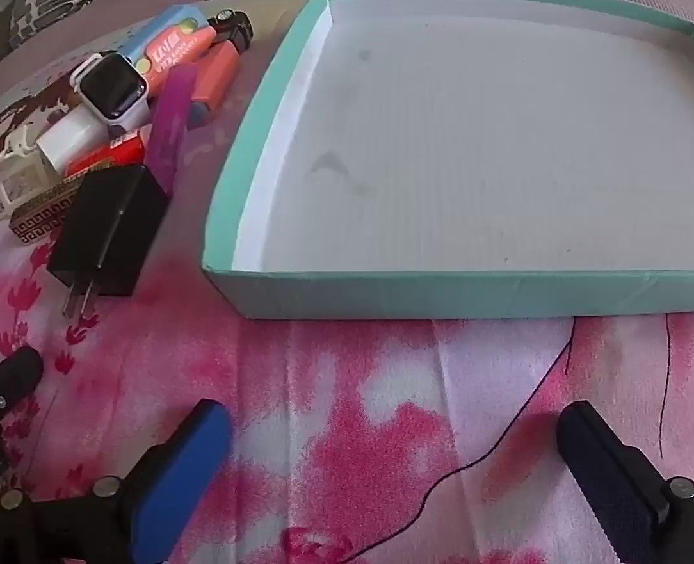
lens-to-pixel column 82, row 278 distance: 5.4in
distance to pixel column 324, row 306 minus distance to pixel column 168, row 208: -2.2in
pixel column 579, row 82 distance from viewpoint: 6.7in
